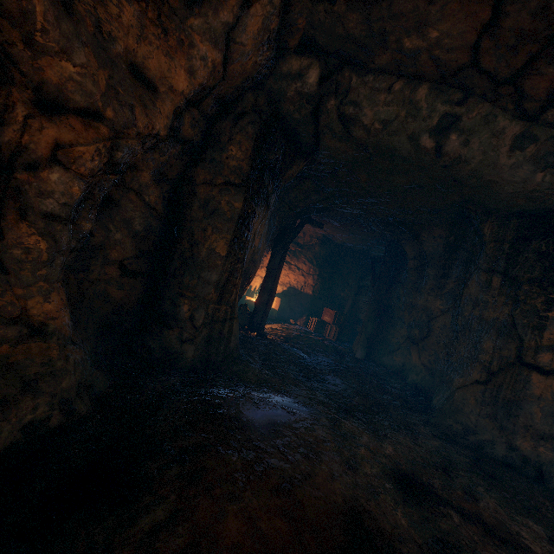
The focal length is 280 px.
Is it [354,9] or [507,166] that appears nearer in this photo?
[354,9]

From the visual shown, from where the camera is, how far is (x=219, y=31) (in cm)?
316

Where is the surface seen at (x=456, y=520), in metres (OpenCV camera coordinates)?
(1.78, 2.42, 2.75)

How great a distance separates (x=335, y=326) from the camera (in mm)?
12273

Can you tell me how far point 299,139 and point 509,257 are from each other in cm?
469

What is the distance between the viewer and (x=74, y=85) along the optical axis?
2254mm

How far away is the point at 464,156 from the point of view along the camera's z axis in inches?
180

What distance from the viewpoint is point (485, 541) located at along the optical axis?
2.56 meters

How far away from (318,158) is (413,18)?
2758mm

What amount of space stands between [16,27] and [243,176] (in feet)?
9.48

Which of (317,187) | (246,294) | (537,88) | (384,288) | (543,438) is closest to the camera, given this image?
(537,88)

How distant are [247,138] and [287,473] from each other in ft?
14.7

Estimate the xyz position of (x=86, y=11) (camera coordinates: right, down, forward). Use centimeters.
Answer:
(-159, -222, 231)

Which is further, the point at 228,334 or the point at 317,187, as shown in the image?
the point at 317,187

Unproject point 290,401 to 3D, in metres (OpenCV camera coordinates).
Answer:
(0.20, 1.81, 4.05)

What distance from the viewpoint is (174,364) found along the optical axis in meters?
4.38

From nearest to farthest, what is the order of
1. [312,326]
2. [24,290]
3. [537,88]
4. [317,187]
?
1. [24,290]
2. [537,88]
3. [317,187]
4. [312,326]

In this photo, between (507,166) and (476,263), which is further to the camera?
(476,263)

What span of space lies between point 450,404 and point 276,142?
5866 mm

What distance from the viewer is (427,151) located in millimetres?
4672

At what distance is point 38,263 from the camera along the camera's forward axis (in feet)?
7.88

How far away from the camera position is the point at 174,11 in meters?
2.80

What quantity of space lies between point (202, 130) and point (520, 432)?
22.7ft
